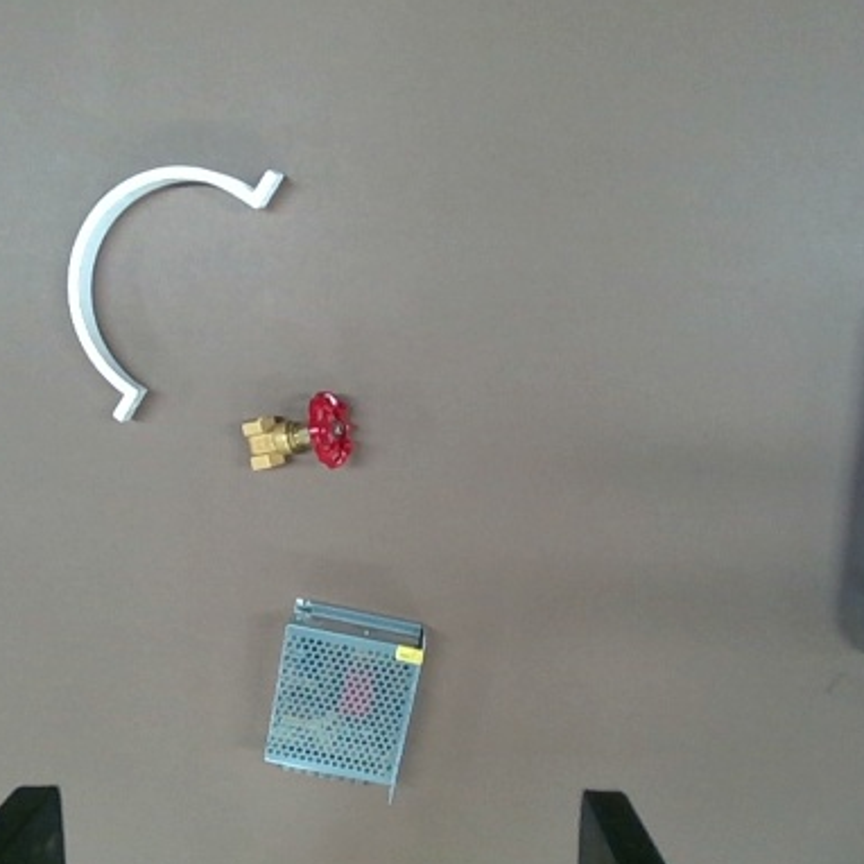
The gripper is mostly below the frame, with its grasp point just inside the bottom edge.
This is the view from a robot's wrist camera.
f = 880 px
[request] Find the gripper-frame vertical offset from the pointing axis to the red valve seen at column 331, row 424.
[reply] Up 8 cm.
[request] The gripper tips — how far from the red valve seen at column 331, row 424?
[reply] About 44 cm.
